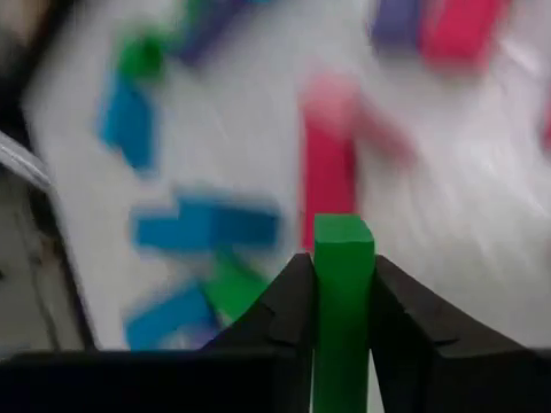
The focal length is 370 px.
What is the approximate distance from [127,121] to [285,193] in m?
0.17

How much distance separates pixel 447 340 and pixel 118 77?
339mm

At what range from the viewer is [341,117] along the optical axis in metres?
0.20

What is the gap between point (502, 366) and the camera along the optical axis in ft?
0.14

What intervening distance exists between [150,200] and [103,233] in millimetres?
72

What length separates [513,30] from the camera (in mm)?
168

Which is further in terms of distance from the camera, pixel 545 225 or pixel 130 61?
pixel 130 61

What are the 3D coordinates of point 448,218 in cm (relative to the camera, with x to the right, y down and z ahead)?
(8.5, 0.6, 17.7)

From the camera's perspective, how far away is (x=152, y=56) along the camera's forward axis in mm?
315

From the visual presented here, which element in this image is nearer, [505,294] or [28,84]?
[505,294]

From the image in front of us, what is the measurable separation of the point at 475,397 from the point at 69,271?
0.41 meters

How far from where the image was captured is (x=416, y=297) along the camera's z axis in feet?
0.25

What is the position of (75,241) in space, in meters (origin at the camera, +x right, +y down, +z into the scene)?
(-0.198, 0.035, 0.385)

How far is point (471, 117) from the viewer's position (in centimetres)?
17.5

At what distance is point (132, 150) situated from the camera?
0.32 metres

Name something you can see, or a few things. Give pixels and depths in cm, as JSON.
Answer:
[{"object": "green block", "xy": [342, 287], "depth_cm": 8.9}]

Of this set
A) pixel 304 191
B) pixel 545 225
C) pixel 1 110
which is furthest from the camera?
pixel 1 110

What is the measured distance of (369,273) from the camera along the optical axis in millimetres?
89
